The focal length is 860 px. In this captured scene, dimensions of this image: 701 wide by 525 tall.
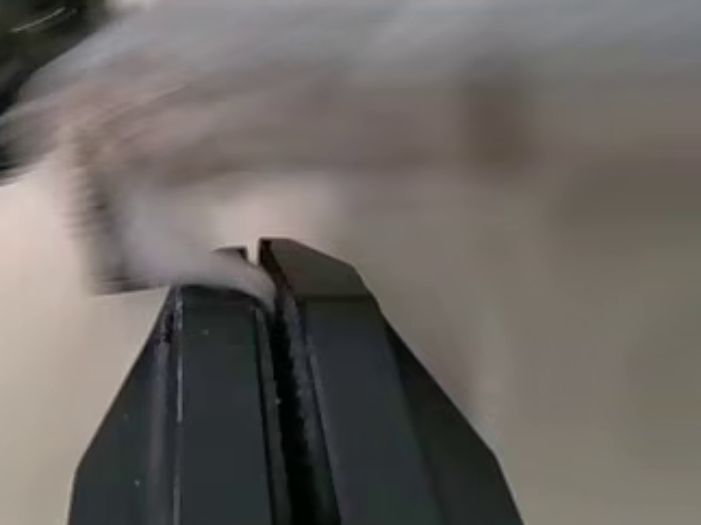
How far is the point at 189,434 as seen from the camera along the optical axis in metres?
0.062

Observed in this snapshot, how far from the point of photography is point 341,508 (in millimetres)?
60

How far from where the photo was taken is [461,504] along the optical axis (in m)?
0.064

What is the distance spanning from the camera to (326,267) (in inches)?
3.27

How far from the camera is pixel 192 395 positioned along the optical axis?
6.5cm

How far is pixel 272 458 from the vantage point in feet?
0.204

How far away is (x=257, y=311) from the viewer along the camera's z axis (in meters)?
0.075

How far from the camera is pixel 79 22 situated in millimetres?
115
